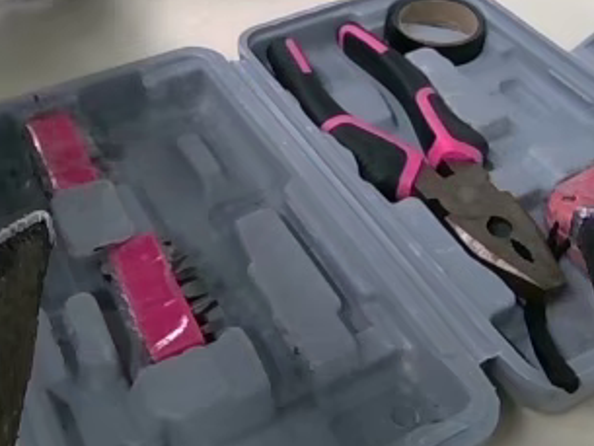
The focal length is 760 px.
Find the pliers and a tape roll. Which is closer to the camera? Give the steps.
Pliers: pixel (445, 174), depth ≈ 27.0 cm
Tape roll: pixel (445, 24), depth ≈ 33.4 cm
Comparison: 27.0 < 33.4
Closer: pliers
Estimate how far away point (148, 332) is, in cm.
22.1
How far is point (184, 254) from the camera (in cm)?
25.0
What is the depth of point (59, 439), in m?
0.20
